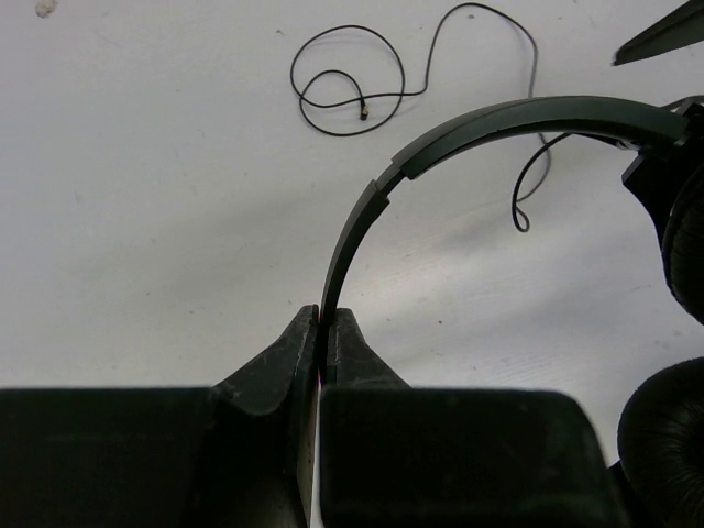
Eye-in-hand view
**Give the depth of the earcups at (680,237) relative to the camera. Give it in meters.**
about 0.114 meters

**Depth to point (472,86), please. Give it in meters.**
about 0.445 meters

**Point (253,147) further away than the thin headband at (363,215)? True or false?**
true

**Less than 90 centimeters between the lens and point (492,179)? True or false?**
true

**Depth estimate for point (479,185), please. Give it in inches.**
about 16.8 inches

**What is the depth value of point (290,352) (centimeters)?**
about 10.1 centimeters

